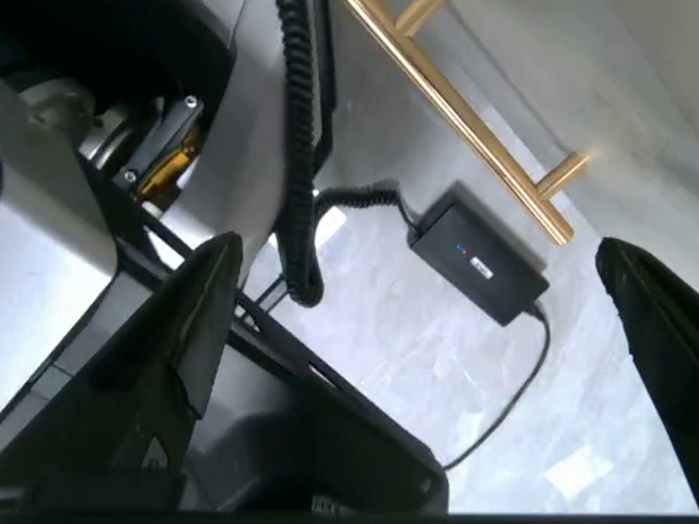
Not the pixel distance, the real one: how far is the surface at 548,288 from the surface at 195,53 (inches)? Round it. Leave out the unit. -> 25
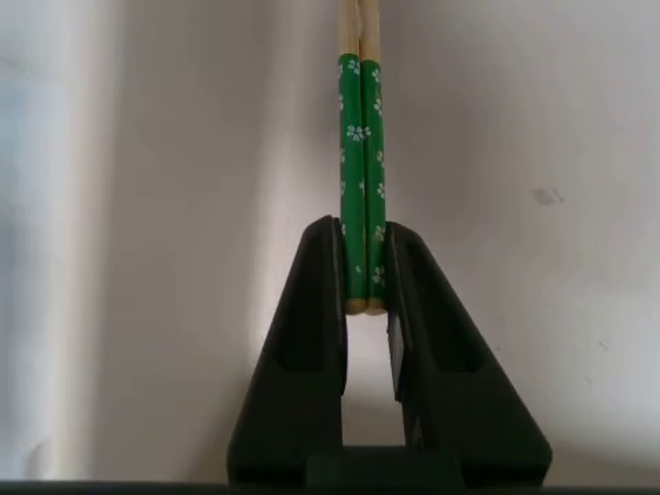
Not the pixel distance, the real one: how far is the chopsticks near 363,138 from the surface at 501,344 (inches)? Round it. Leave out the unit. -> 6
